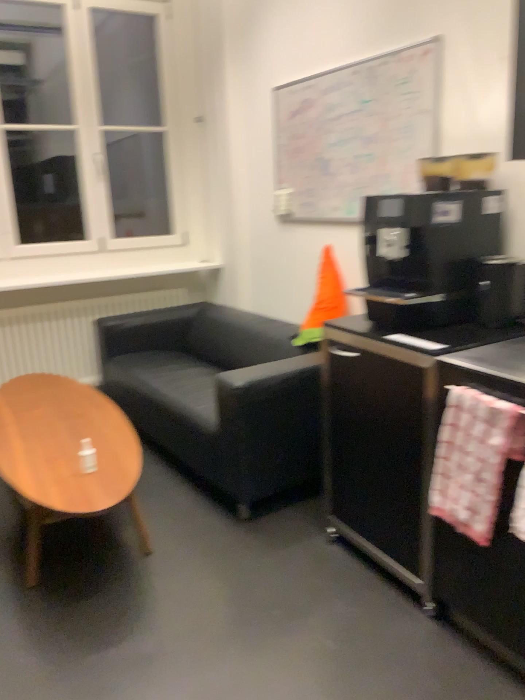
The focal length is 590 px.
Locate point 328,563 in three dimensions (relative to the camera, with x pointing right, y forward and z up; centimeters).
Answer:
(25, 222, -84)

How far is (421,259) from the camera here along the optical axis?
200 cm

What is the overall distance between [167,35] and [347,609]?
351cm

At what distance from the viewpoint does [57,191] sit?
152 inches

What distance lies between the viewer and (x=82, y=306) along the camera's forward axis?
3863mm

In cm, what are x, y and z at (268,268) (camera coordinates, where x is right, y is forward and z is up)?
(4, 355, 45)

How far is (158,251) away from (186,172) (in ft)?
1.93

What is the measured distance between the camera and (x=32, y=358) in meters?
3.74

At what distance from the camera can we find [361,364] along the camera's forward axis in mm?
2061

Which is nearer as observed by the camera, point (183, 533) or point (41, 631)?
point (41, 631)

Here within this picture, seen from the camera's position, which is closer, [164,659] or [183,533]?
[164,659]

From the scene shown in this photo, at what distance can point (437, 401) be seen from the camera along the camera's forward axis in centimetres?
170

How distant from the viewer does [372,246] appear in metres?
1.94

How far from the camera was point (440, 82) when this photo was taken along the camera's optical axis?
226 cm

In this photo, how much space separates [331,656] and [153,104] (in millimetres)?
3604

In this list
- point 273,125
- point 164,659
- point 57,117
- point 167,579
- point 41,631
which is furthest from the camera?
point 57,117

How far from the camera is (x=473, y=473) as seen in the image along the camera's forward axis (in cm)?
159

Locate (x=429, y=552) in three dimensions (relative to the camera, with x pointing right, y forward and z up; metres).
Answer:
(0.52, 1.81, -0.65)

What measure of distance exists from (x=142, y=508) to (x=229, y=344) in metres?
1.10

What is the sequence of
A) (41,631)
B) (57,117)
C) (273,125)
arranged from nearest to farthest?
(41,631)
(273,125)
(57,117)

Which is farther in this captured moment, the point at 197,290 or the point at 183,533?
the point at 197,290

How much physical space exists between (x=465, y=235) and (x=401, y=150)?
615 millimetres

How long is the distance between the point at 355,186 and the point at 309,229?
1.83 feet
